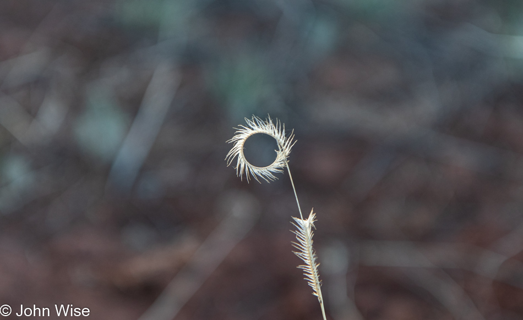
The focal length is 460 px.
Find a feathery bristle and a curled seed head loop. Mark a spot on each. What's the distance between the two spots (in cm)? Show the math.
Feathery bristle: at (308, 253), depth ~ 12.5 cm
Curled seed head loop: at (254, 130), depth ~ 12.4 cm
Gap across the image ~ 3.6 cm
Depth gap = 12.5 - 12.4 = 0.1 cm
Distance = sqrt(gap across the image**2 + depth gap**2) = sqrt(3.6**2 + 0.1**2) = 3.6 cm
